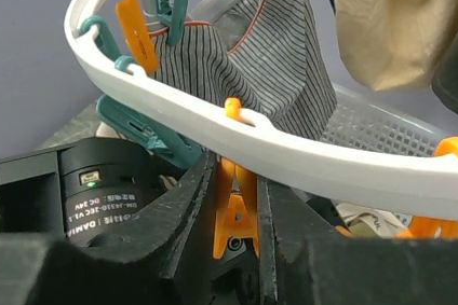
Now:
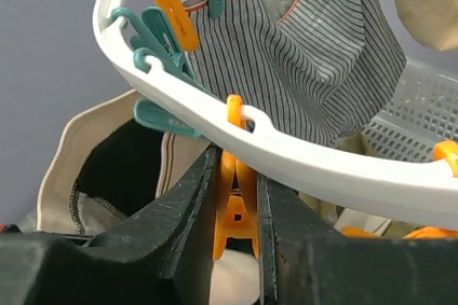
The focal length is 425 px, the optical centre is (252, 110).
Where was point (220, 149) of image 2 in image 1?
moved
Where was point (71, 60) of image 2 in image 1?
[4, 67]
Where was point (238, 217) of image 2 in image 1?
moved
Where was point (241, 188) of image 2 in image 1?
moved
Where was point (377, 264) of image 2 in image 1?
on the gripper
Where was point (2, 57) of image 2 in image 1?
out of view
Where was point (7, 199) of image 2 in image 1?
out of view
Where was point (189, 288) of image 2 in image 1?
on the gripper
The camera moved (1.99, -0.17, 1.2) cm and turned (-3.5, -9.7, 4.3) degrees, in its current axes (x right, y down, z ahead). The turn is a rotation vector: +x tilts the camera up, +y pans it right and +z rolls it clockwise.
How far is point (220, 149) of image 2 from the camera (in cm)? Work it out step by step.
In image 1: it moved, so can't triangulate
Estimated depth ≈ 14.2 cm
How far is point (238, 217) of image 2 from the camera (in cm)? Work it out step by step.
In image 1: it moved, so can't triangulate
Estimated depth ≈ 14.5 cm
